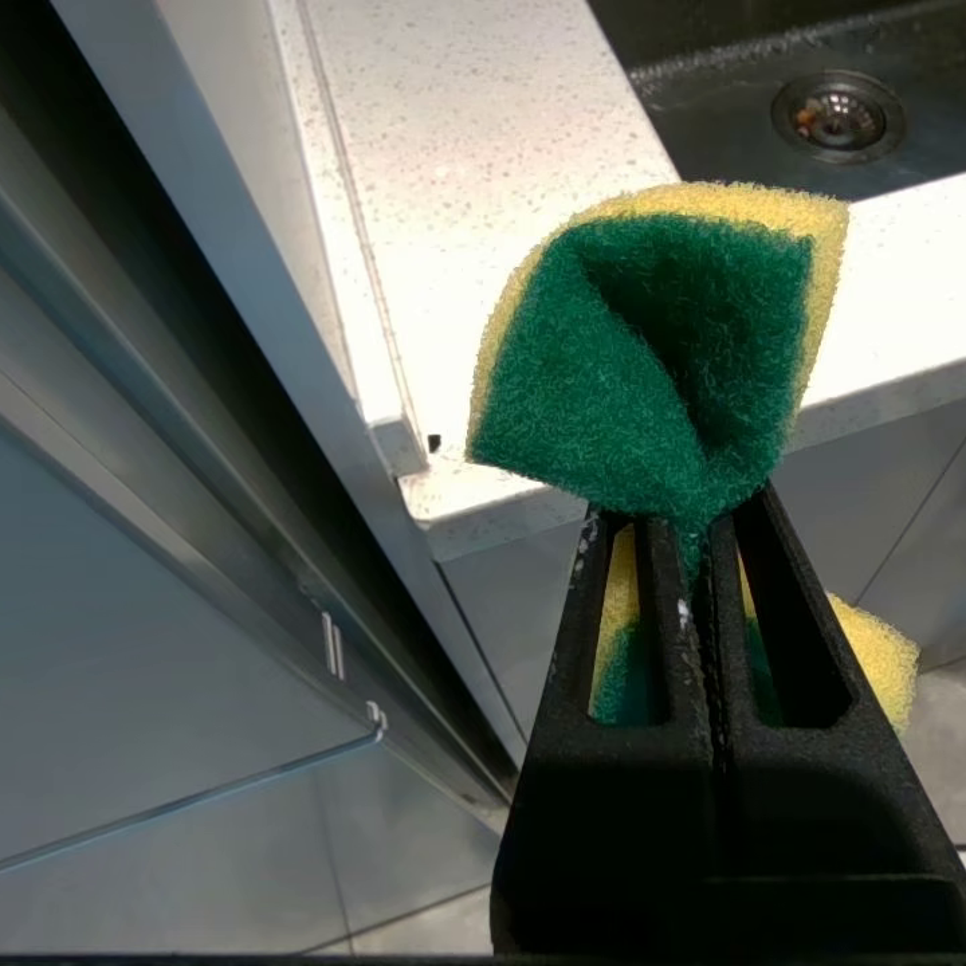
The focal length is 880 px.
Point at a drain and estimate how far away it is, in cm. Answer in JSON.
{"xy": [836, 109], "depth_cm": 78.2}
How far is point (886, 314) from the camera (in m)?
0.381
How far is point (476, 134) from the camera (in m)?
0.432
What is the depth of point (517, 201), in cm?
41.2
